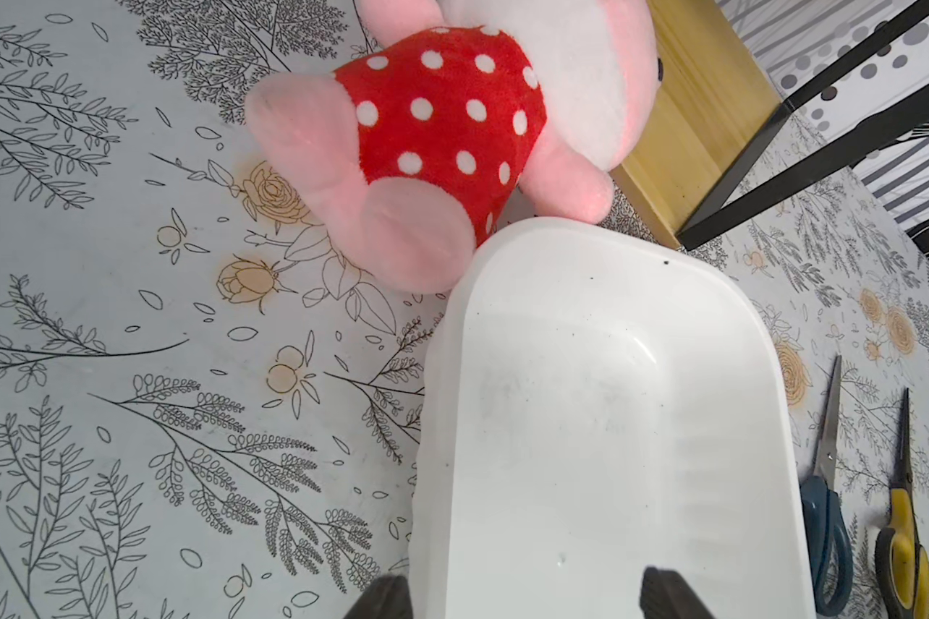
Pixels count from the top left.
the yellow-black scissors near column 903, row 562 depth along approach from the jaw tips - 155 millimeters
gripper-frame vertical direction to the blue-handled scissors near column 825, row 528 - down
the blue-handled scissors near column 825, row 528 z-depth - 295 millimeters
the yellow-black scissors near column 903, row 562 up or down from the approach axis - down
